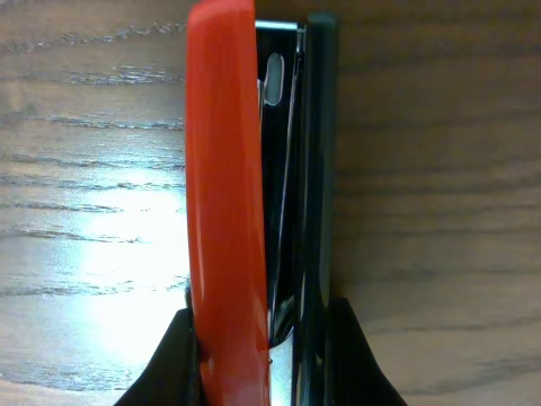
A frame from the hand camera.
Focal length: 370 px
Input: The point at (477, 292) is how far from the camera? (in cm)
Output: It's about 9.6 cm away.
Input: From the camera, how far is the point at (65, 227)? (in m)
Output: I'd estimate 0.089 m.
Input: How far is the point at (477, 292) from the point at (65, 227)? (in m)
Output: Straight line: 0.106 m.
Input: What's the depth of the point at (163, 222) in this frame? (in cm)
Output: Roughly 8.9 cm.
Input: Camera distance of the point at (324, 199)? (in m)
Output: Estimated at 0.076 m.
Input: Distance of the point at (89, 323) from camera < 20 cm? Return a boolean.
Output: true
